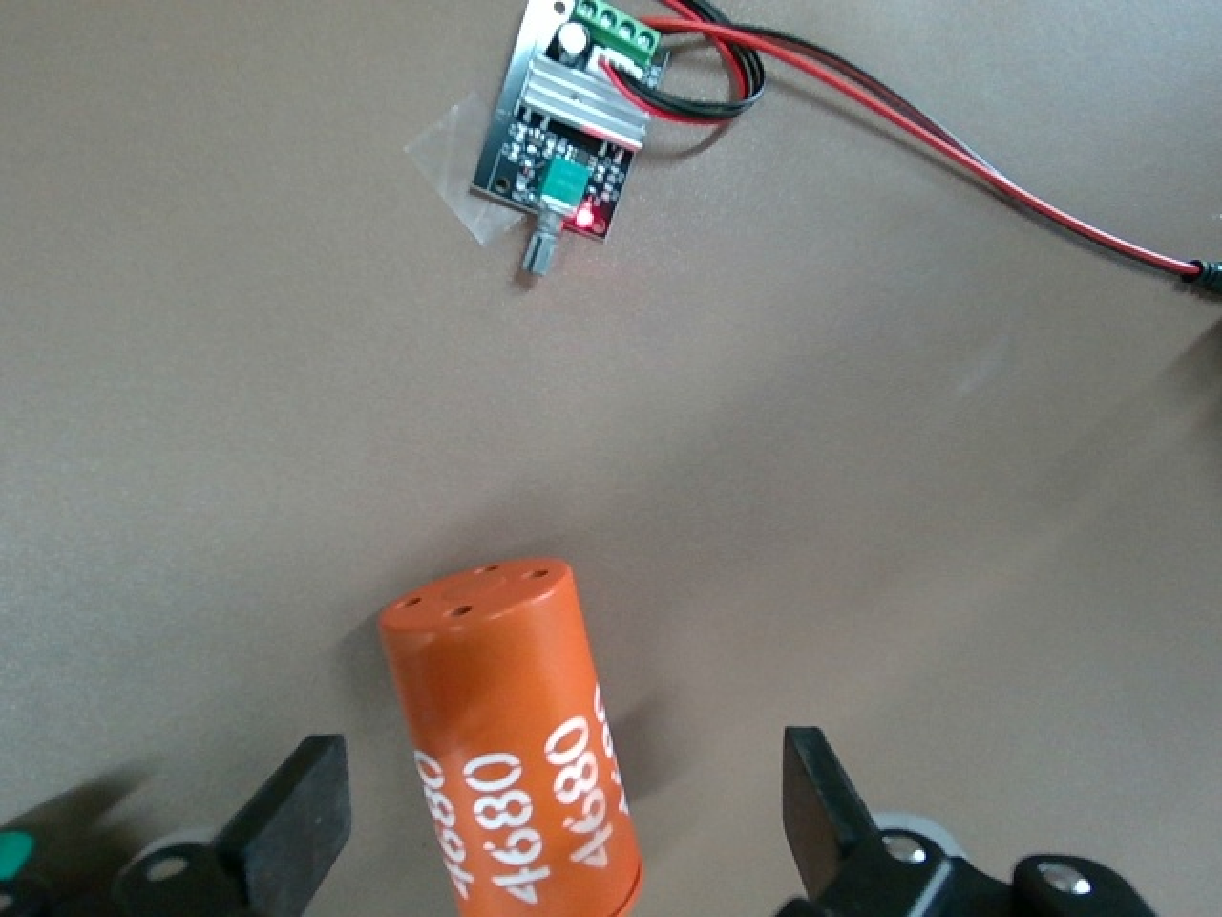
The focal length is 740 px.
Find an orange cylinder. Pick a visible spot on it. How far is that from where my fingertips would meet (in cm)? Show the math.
Where the fingertips would meet: pixel (570, 746), depth ~ 16.4 cm
Orange cylinder: pixel (485, 644), depth ~ 15.0 cm
Ahead = object depth - fingertip depth = 15.0 - 16.4 = -1.4 cm
Right of the fingertips ~ -1.6 cm
Down from the fingertips ~ -2.6 cm
Distance = sqrt(ahead**2 + right**2 + down**2) = sqrt((-1.4)**2 + (-1.6)**2 + (-2.6)**2) = 3.4 cm
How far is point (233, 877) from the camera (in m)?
0.106
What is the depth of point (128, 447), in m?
0.169
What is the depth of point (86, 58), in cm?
16.1
